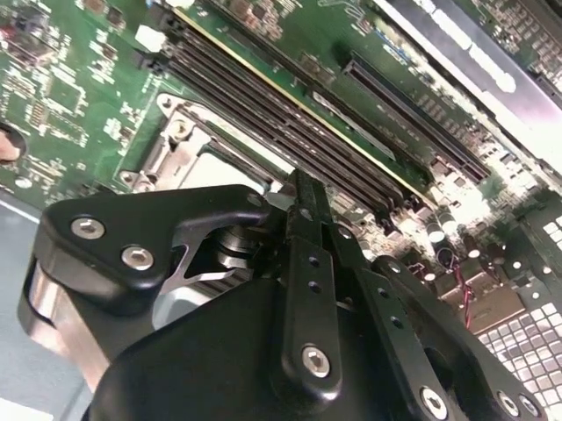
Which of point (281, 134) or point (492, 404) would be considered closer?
point (492, 404)

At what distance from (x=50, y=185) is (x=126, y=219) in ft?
0.57

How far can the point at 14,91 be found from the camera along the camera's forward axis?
7.05 inches

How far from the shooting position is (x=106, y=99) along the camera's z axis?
17.7 centimetres

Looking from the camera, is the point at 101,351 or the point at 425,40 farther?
the point at 425,40

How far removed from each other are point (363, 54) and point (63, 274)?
142 mm

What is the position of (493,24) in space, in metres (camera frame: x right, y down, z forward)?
(0.088, -0.075, 0.140)

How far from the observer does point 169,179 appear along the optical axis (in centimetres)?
19.3

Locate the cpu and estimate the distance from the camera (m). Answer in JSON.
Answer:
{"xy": [215, 171], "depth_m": 0.186}

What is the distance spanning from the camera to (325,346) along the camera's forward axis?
67 millimetres

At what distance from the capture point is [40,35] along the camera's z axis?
161 mm

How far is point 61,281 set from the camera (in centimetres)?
6.9

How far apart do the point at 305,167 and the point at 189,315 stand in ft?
0.42

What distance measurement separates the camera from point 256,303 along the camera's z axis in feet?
0.26

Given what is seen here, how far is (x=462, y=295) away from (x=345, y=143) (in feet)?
0.41

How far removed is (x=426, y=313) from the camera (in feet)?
0.33

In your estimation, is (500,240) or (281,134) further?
(500,240)

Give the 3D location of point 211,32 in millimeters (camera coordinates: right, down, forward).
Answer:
(-28, -73, 143)
